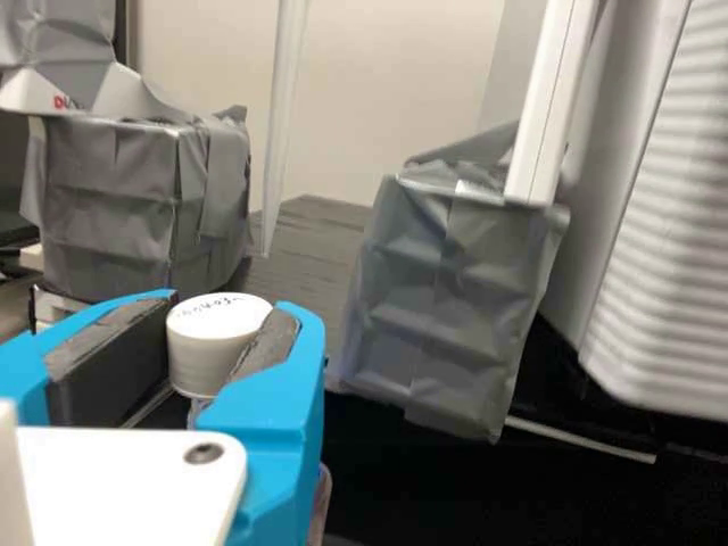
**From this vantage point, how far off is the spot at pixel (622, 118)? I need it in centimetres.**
approx. 23.5 centimetres

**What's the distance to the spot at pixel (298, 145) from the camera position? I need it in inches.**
approx. 35.8 inches

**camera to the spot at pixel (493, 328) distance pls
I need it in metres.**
approx. 0.235 metres

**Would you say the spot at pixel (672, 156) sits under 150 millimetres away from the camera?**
no

